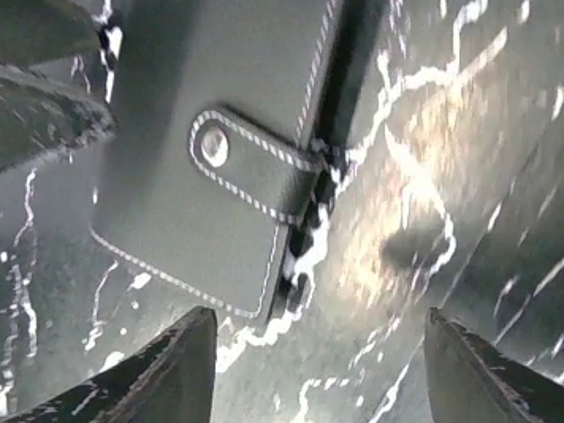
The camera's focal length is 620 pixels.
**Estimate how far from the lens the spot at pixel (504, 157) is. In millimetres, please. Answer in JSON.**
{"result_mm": 152}

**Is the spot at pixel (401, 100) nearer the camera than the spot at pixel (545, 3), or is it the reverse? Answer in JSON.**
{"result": "spot at pixel (545, 3)"}

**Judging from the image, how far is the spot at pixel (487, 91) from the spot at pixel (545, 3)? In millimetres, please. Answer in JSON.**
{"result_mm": 23}

